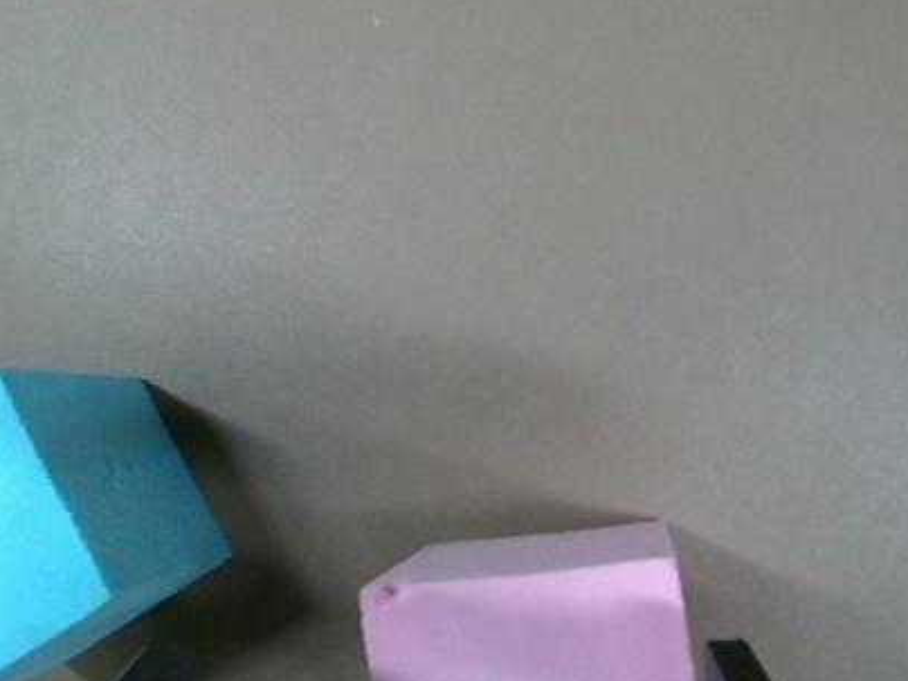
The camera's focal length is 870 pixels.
Is the gripper pointing at the pink block located at (533, 679) with an error of at most 2 inches? True or false?
true
To bring the blue block located at (34, 513) to the pink block located at (533, 679), is the motion to the right or to the left in the image?
right
Along the gripper's pointing axis, does a displacement of 0.6 inches bring the fingertips beyond the plane level with the blue block located at (34, 513)? True or false?
false
